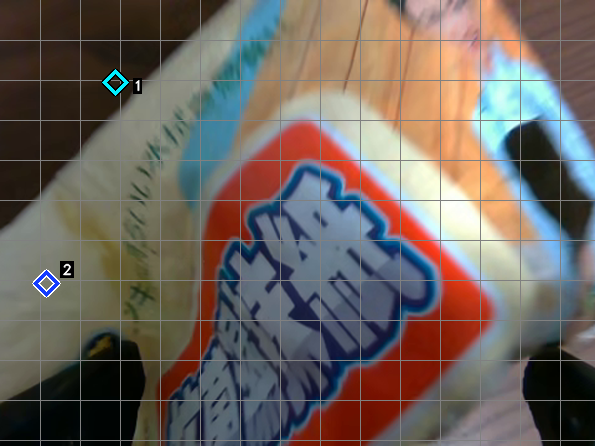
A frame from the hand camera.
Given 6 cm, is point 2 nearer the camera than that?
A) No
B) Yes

A

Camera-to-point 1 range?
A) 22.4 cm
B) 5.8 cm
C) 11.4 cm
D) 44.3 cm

C

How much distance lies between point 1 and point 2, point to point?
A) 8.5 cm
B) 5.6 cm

B

